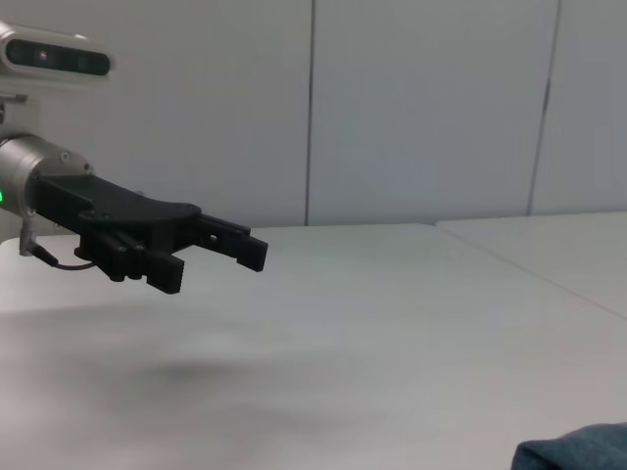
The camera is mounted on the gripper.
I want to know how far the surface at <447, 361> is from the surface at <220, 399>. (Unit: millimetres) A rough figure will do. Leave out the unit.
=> 181
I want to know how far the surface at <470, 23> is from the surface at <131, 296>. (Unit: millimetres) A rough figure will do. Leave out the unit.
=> 575
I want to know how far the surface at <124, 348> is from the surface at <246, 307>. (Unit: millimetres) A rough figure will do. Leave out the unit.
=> 123
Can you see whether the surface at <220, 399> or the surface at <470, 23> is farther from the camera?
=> surface at <470, 23>
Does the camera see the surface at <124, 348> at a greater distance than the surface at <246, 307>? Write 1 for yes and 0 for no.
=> 0
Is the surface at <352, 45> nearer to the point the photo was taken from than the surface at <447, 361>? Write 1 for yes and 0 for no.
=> 0
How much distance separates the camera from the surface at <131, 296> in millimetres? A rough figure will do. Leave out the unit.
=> 582
